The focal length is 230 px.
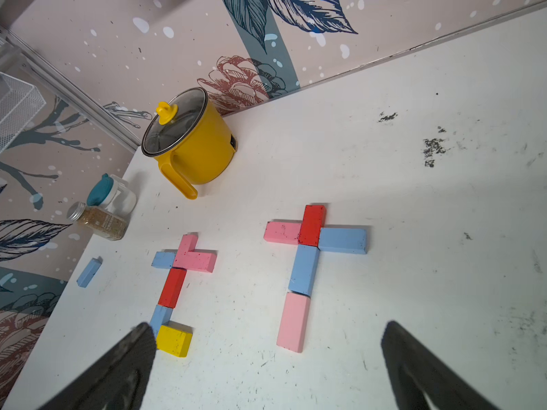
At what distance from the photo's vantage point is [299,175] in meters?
0.412

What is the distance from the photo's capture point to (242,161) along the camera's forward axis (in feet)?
1.646

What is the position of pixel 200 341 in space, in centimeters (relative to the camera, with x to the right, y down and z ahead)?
(-11.1, 19.3, 34.9)

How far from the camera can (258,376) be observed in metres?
0.291

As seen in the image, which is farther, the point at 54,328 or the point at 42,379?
the point at 54,328

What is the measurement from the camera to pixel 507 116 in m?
0.304

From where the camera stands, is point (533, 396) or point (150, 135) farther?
point (150, 135)

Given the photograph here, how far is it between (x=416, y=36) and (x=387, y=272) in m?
0.434

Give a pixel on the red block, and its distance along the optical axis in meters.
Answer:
(311, 224), 0.339 meters

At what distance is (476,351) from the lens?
0.221 meters

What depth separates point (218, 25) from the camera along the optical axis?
1.596 ft

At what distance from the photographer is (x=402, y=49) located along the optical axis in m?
0.466

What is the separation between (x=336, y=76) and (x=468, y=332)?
1.607 ft

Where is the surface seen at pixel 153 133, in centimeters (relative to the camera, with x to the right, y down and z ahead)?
(-25.0, -14.0, 47.3)

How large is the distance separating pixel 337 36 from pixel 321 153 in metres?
0.244

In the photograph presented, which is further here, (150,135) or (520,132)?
(150,135)

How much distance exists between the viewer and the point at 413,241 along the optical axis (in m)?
0.286

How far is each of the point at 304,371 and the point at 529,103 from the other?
0.420 m
